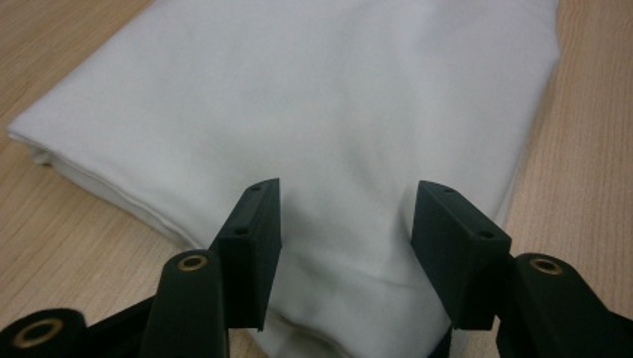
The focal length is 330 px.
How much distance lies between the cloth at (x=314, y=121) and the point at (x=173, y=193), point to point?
About 57 millimetres apart.

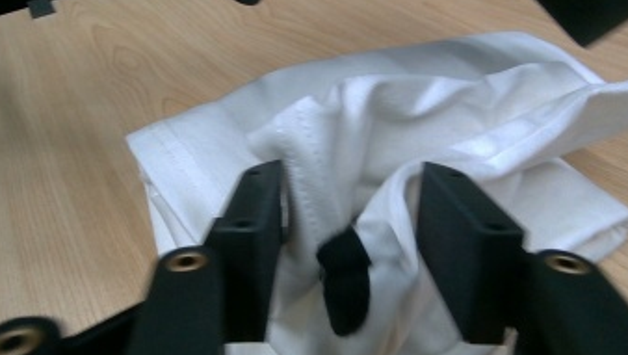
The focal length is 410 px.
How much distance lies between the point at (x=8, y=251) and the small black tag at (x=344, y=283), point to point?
About 175 millimetres apart.

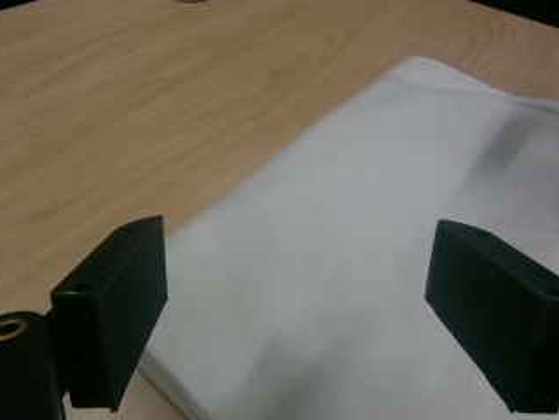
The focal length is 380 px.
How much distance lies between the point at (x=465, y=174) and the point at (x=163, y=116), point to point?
About 198 millimetres apart.

